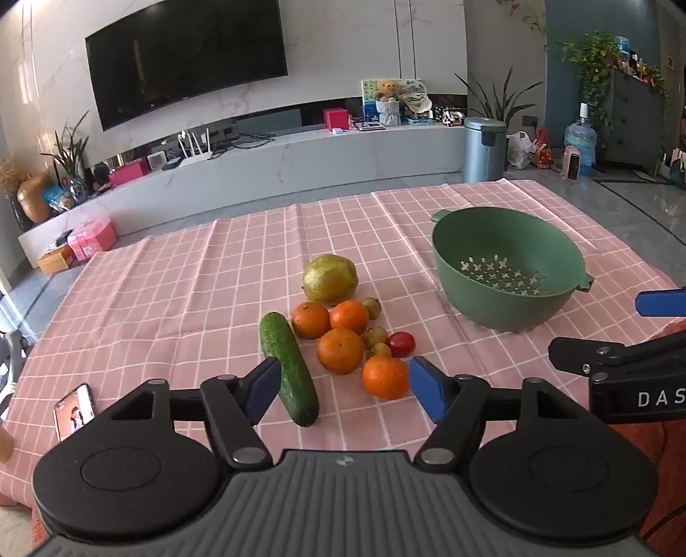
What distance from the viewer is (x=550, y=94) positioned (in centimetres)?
177.4

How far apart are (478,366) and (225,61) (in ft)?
6.135

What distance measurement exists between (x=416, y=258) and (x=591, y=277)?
0.252 m

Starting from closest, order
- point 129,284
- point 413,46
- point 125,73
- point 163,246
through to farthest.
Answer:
point 129,284 < point 163,246 < point 125,73 < point 413,46

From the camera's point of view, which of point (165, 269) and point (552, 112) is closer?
point (165, 269)

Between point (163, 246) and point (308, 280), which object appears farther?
point (163, 246)

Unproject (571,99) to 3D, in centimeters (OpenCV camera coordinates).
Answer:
(186.1, -154.5, 178.5)

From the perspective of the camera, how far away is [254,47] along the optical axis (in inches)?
52.54

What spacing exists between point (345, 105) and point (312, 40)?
0.479m

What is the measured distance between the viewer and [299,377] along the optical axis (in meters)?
0.282

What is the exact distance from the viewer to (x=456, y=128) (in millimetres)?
1668

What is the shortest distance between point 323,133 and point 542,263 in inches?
62.84

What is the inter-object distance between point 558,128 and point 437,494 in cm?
289.8

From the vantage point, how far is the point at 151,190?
154.7 centimetres

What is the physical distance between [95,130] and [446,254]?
2.242 m

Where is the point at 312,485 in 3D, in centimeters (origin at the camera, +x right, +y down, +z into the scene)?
(-0.6, 3.7, 5.2)

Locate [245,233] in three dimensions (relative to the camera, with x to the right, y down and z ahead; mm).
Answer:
(-189, -102, 583)

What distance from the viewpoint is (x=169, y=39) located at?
1161 mm

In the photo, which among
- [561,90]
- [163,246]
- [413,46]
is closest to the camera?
[163,246]

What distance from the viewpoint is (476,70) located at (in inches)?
65.46

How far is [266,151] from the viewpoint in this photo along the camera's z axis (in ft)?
5.203

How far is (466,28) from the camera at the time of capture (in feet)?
4.822

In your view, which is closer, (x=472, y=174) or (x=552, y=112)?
(x=472, y=174)
